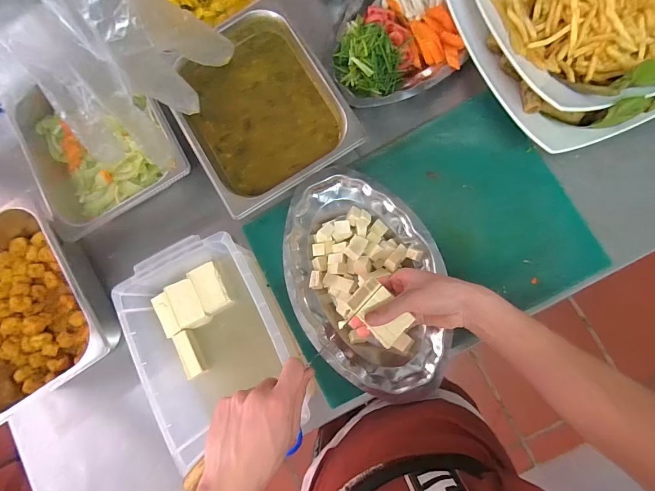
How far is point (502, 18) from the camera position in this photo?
0.545m

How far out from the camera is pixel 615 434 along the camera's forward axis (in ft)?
1.083

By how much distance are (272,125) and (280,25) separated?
0.632 feet

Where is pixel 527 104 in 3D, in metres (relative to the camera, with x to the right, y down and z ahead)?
(0.307, -0.215, 0.553)

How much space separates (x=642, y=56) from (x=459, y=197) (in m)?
0.314

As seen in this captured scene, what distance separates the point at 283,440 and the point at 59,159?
736mm

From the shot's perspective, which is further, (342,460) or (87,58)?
(342,460)

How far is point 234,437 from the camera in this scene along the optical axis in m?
0.337

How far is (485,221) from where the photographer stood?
63.9cm

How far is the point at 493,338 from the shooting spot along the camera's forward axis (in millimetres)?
413

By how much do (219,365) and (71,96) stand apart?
49.9 cm

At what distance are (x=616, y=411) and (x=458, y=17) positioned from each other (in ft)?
1.893

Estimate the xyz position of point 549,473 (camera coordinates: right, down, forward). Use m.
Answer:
(0.887, 0.911, 1.396)

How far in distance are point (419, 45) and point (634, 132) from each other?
41.3 centimetres

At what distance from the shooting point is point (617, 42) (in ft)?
1.719

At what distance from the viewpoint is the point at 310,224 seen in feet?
2.065

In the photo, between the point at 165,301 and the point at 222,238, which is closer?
the point at 222,238

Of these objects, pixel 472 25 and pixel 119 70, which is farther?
pixel 472 25

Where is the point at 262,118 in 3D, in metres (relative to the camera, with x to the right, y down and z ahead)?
(-0.124, -0.242, 0.695)

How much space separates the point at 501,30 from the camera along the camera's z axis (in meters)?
0.533

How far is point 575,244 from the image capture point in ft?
1.953

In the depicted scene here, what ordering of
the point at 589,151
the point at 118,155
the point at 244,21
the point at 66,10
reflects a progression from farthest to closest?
the point at 244,21, the point at 589,151, the point at 118,155, the point at 66,10

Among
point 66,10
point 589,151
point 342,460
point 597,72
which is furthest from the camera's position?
point 589,151
